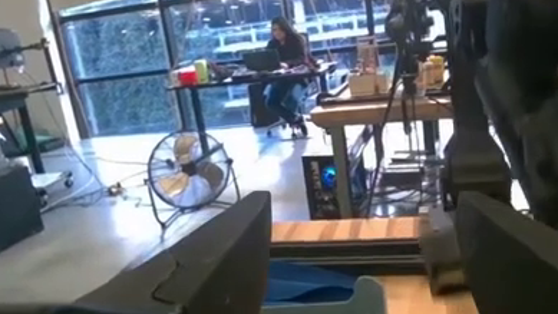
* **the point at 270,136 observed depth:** 4.94m.
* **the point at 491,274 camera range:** 0.09m.
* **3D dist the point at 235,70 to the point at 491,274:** 4.40m.
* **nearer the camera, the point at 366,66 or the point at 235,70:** The point at 366,66.
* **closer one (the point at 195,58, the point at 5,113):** The point at 5,113.
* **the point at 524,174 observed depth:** 0.23m.
